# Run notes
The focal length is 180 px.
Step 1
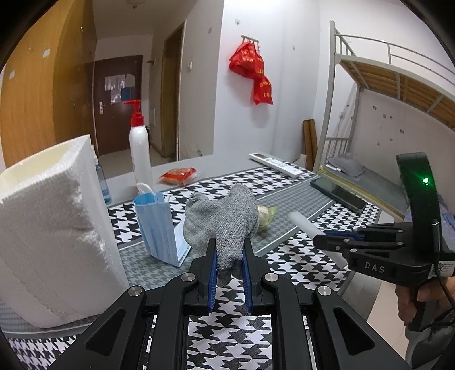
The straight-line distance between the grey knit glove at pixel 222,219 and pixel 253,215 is 0.02m.
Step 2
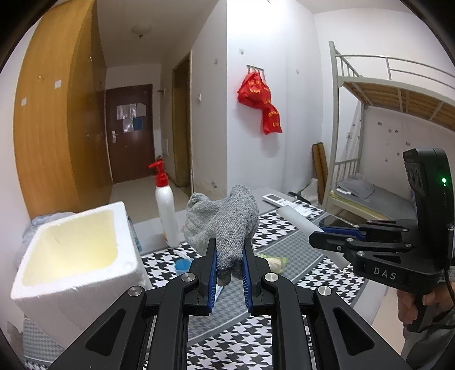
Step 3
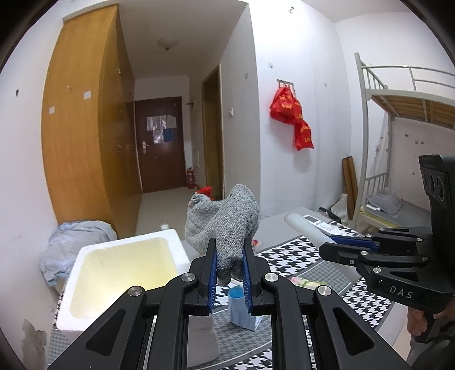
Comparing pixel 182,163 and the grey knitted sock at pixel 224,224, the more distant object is pixel 182,163.
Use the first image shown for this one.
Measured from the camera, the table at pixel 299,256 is 0.23m away.
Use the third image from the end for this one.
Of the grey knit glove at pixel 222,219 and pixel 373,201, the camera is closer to the grey knit glove at pixel 222,219.
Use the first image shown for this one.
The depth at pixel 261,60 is 1.13m.
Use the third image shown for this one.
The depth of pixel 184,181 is 3.85m.
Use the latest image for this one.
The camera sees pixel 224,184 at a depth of 2.28m.
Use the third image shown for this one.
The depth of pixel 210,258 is 0.10m.
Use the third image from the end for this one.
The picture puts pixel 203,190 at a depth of 0.38m.
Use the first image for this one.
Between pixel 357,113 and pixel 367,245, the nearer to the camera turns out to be pixel 367,245.
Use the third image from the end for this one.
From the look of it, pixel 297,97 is 1.74m from the camera.
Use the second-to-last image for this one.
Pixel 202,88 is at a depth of 1.55m.
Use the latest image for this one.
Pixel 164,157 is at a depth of 3.52m.
